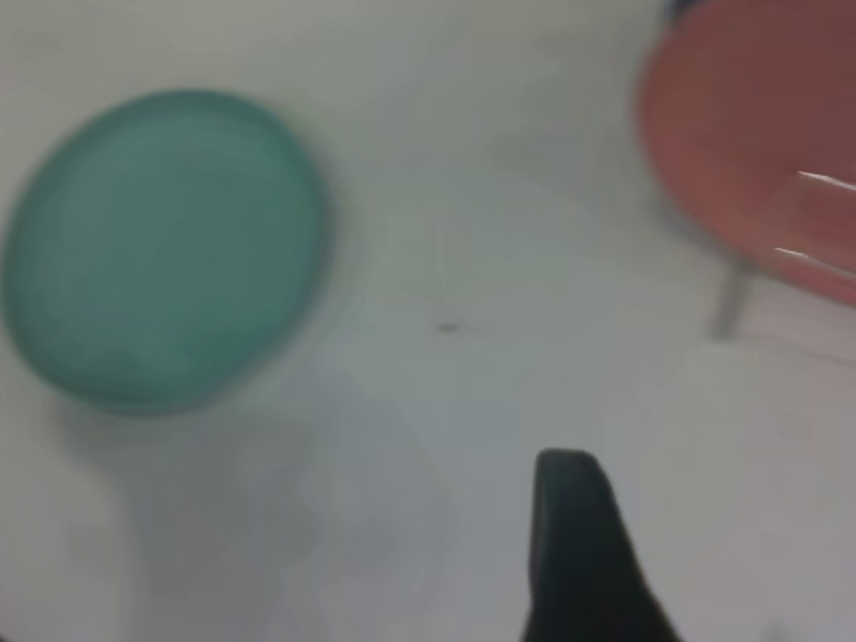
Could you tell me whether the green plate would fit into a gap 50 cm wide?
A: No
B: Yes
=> B
